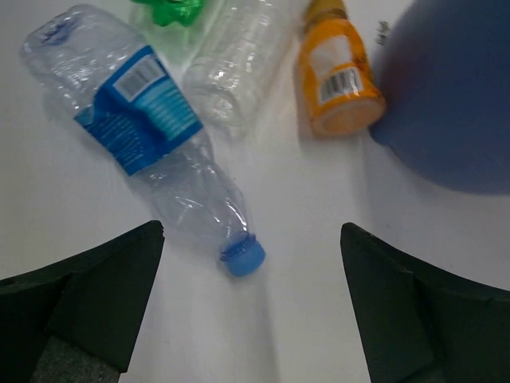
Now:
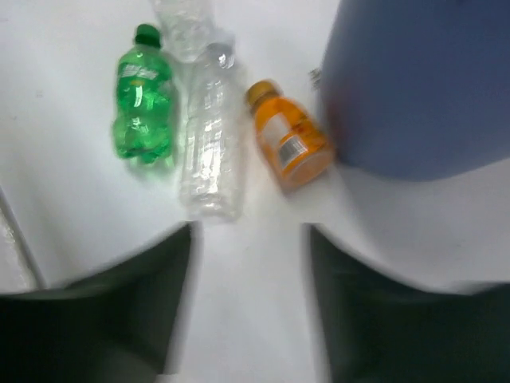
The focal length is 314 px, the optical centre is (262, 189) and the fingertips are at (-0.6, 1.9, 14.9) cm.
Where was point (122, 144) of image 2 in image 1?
out of view
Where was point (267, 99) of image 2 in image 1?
[334, 17]
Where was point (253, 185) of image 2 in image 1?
[271, 112]
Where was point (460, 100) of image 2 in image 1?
out of view
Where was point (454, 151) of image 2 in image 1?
out of view
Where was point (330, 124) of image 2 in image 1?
[382, 85]
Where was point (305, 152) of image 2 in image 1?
[360, 92]
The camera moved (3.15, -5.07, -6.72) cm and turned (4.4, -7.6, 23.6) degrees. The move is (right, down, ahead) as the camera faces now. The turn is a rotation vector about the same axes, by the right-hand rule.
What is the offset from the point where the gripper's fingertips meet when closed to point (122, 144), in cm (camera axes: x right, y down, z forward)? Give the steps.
In image 1: out of view, so can't triangulate
Estimated depth ≈ 31.5 cm
Right of the camera = (x − centre x) × depth / focal length = (122 − 262) × 31.5 / 314 = -14.0 cm
Down from the camera = (y − centre y) × depth / focal length = (144 − 189) × 31.5 / 314 = -4.5 cm
Offset = (right, down, depth) − fingertips = (-14.0, -4.5, 31.5) − (-0.6, 1.9, 14.9) = (-13.4, -6.4, 16.6) cm
Between the fingers? no
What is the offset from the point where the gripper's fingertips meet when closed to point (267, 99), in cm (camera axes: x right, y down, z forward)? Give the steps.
In image 1: (334, 17)
Lens distortion: small
Without the rotation = (334, 17) rotated by (-4.4, 7.6, -23.6) degrees = (304, 21)
Disparity in y = 21 − 99 = -78 px
Pixels from centre = 21 − 189 = -168 px
Depth = (focal length × move down − pixels from centre × move ahead) / disparity = (314 × (-5.07) − (-168) × (-6.72)) / (-78) = (-1591.98 − 1128.96) / (-78) = -2720.94 / (-78) = 34.9 cm
Right of the camera = (x − centre x) × depth / focal length = (267 − 262) × 34.9 / 314 = 0.6 cm
Down from the camera = (y − centre y) × depth / focal length = (99 − 189) × 34.9 / 314 = -10.0 cm
Offset = (right, down, depth) − fingertips = (0.6, -10.0, 34.9) − (-0.6, 1.9, 14.9) = (1.2, -11.9, 20.0) cm
Between the fingers? no
